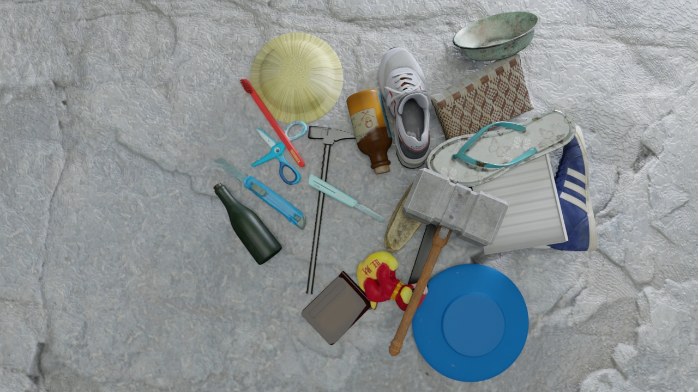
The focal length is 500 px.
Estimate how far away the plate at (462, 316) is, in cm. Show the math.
Edges: (470, 264), (470, 382)
Real size across the line of sight: about 22.3 cm
Size in pixels = 382 - 264 = 118 px
Distance = focal length * real size / size in pixels = 500 * 22.3 / 118 = 94.5 cm
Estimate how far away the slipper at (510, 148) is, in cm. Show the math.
Edges: (435, 172), (573, 121)
Real size across the line of sight: about 26.3 cm
Size in pixels = sqrt((573 - 435)^2 + (172 - 121)^2) = 147 px
Distance = focal length * real size / size in pixels = 500 * 26.3 / 147 = 89.5 cm
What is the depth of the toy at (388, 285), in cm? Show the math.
Edges: (375, 252), (375, 309)
Real size across the line of sight: about 10.7 cm
Size in pixels = 309 - 252 = 57 px
Distance = focal length * real size / size in pixels = 500 * 10.7 / 57 = 93.9 cm
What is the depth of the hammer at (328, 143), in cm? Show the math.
Edges: (315, 126), (312, 293)
Real size across the line of sight: about 32.6 cm
Size in pixels = sqrt((315 - 312)^2 + (293 - 126)^2) = 167 px
Distance = focal length * real size / size in pixels = 500 * 32.6 / 167 = 97.6 cm
